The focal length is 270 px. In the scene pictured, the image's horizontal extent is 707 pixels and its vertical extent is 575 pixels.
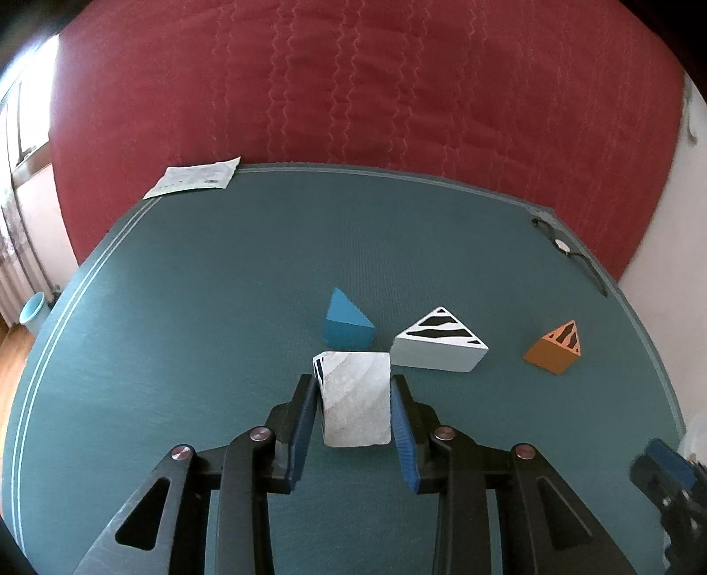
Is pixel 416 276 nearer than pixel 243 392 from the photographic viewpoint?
No

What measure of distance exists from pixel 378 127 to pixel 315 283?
31.8 cm

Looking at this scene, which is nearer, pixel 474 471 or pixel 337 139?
pixel 474 471

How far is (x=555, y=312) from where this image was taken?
22.5 cm

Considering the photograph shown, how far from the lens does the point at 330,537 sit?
0.315ft

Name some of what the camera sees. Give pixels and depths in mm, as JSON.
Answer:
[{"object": "teal mat", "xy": [176, 354], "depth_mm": 151}, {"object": "blue wedge", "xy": [347, 325], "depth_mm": 149}, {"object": "red quilted cover", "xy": [353, 89], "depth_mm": 314}, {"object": "zebra-striped white wedge", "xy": [439, 343], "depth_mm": 147}, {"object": "orange striped wedge", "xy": [554, 351], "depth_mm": 160}, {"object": "paper sheet", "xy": [194, 176], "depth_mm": 326}]

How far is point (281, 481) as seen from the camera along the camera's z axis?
0.063 metres

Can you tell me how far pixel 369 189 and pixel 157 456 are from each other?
1.187ft

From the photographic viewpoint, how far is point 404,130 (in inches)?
14.41

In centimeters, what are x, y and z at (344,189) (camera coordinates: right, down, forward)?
(-1.3, -16.0, 33.3)

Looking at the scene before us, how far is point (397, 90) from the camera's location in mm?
316

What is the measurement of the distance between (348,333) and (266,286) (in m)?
0.085

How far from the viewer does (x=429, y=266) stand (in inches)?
9.55

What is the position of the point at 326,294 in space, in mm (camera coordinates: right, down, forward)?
(-20, -12, 202)

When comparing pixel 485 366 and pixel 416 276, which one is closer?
pixel 485 366

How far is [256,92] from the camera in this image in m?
0.299

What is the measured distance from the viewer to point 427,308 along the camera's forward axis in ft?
0.673

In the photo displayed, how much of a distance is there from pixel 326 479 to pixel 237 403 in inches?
2.51
